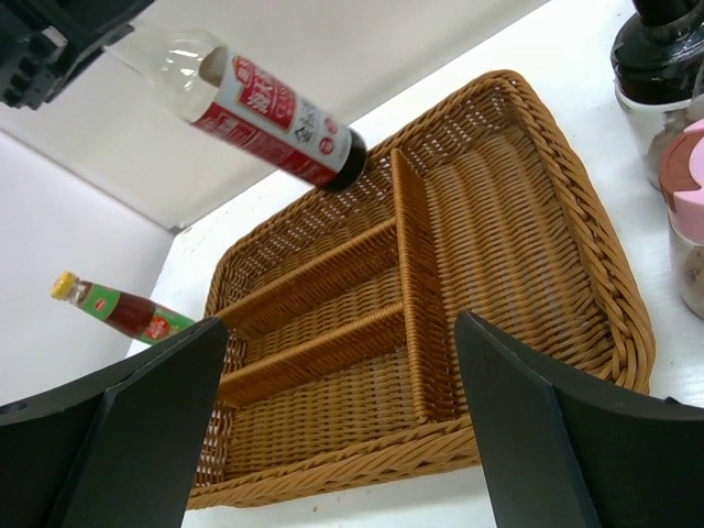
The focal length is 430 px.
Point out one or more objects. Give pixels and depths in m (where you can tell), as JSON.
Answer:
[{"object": "wicker tray", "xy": [529, 220], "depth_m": 0.329}, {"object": "clear glass bottle", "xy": [254, 105]}]

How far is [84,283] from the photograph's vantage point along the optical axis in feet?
1.646

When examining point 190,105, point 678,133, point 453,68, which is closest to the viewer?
point 678,133

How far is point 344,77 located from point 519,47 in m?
0.243

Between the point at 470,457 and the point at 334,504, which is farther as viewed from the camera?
the point at 334,504

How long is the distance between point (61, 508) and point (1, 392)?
0.801 metres

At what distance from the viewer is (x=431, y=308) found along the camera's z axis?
0.316 metres

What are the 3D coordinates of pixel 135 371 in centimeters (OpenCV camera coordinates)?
(-4.8, 2.3, 9.4)

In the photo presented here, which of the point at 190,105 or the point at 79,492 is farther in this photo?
the point at 190,105

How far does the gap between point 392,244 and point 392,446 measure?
17.7 cm

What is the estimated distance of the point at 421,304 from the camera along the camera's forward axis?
306 mm

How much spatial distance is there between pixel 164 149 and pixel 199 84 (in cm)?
52.4

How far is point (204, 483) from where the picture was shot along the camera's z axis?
1.284 feet

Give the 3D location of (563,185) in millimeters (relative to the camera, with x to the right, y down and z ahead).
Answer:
(129, -51, 264)

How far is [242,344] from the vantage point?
0.498m

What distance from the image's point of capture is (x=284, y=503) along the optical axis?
0.363m

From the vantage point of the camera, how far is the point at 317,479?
0.274 metres

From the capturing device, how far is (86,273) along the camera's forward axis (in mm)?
815
